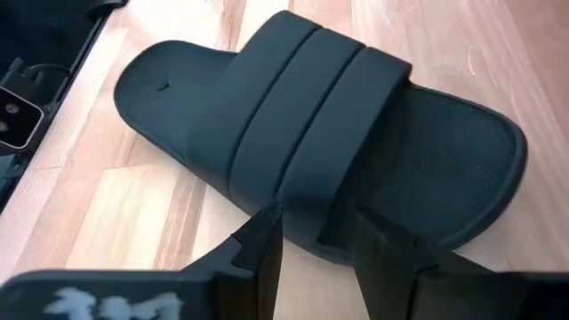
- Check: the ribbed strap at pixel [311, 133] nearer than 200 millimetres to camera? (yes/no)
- Yes
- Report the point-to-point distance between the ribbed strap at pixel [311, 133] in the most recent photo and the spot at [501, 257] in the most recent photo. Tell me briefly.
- Around 95 millimetres, point to point.
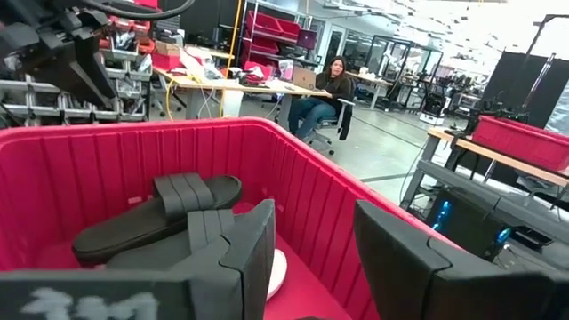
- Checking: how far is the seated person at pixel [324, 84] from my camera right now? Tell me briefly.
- 3427 millimetres or so.
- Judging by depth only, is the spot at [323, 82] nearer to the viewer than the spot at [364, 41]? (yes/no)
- Yes
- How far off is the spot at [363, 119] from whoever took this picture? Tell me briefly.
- Depth: 5495 millimetres.
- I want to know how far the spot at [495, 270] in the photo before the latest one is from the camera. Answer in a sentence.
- It's about 117 millimetres away.
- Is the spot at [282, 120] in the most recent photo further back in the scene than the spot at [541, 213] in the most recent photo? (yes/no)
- Yes
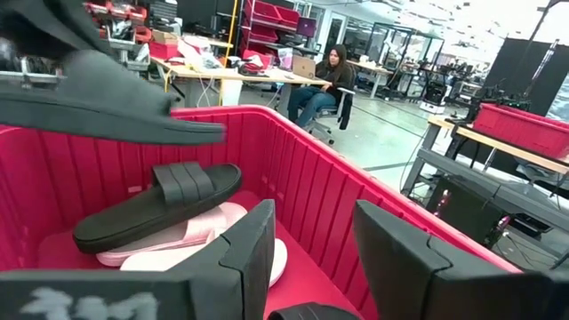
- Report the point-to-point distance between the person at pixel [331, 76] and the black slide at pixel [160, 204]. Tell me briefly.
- Around 3177 millimetres.
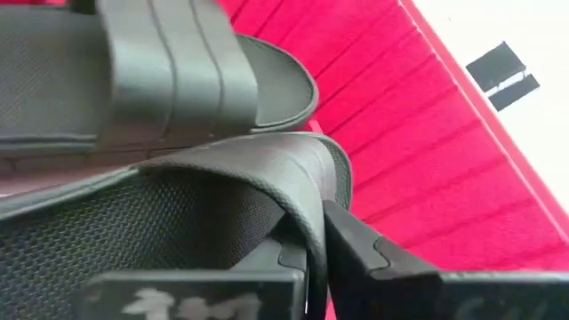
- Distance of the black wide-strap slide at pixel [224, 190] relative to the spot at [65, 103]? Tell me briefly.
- Around 85 millimetres.
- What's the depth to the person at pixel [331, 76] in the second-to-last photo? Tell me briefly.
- Depth: 3355 millimetres.
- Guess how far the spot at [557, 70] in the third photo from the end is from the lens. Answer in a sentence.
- It's about 3350 millimetres away.
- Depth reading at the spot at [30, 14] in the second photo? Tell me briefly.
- 285 millimetres, roughly.
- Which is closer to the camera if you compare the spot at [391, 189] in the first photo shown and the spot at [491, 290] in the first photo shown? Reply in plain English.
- The spot at [491, 290] in the first photo shown, it seems.
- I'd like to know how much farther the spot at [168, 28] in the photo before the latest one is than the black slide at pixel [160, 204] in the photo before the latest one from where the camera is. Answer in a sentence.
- The spot at [168, 28] in the photo before the latest one is 2289 millimetres farther back.
